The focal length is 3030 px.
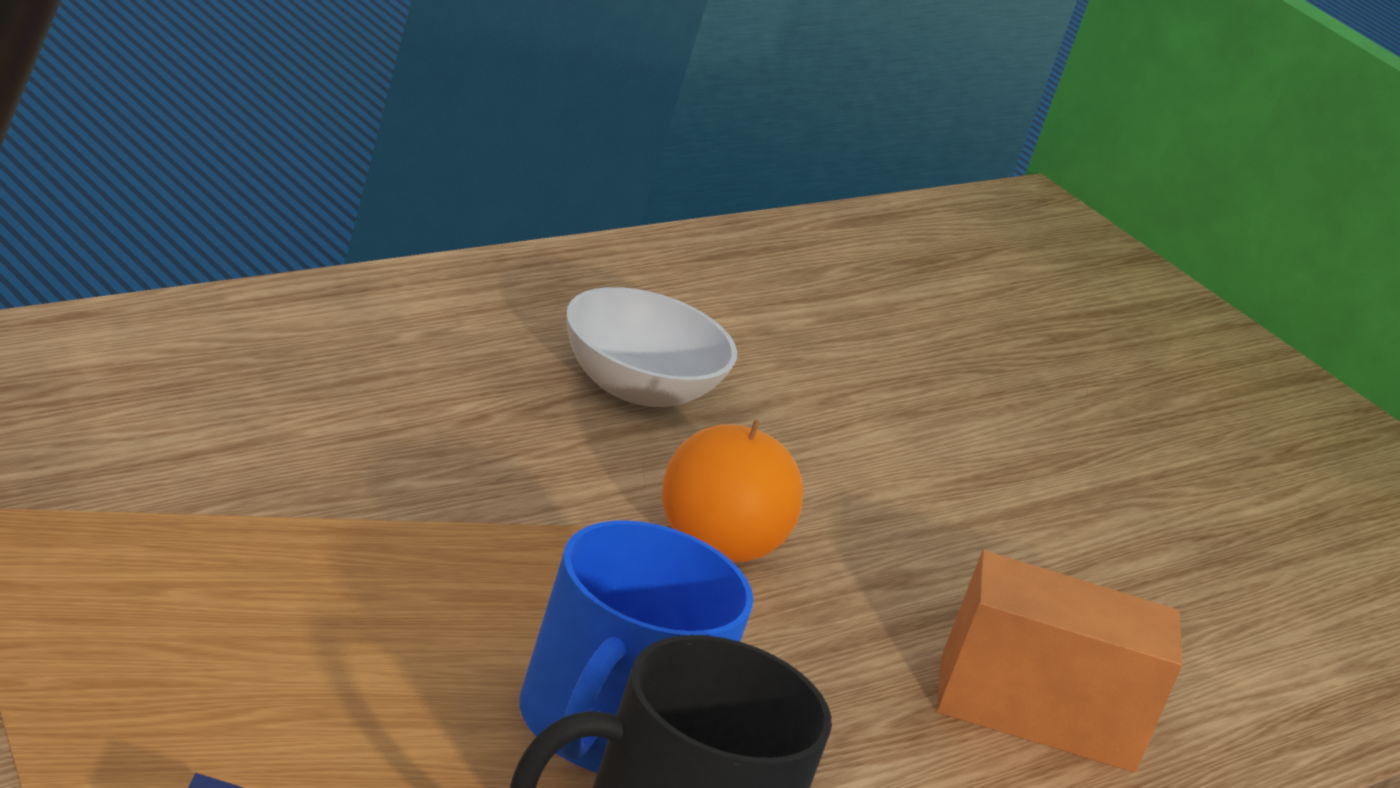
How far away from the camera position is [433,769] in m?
1.271

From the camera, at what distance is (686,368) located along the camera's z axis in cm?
162.5

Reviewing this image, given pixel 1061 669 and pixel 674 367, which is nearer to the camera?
pixel 1061 669

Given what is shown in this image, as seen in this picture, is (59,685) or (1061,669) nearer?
(59,685)

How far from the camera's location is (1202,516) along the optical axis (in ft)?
5.456

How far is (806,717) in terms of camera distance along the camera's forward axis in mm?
1209

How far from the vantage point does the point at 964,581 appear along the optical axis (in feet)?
5.020

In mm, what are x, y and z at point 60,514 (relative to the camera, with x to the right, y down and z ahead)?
(-286, 54, 1356)

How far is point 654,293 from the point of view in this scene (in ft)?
5.368

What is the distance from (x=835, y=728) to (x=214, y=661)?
28.6 centimetres

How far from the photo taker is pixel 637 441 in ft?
5.118

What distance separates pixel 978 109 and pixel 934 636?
4.816ft

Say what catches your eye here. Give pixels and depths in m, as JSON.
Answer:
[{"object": "block", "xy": [1060, 661], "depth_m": 1.398}, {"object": "mug", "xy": [609, 641], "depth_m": 1.265}]

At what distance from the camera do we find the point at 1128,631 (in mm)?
1403

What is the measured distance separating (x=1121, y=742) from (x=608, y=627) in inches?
11.12

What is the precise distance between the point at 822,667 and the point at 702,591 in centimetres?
10.8

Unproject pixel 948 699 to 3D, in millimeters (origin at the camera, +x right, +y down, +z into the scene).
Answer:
(116, 142, 1414)

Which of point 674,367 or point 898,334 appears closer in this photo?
point 674,367
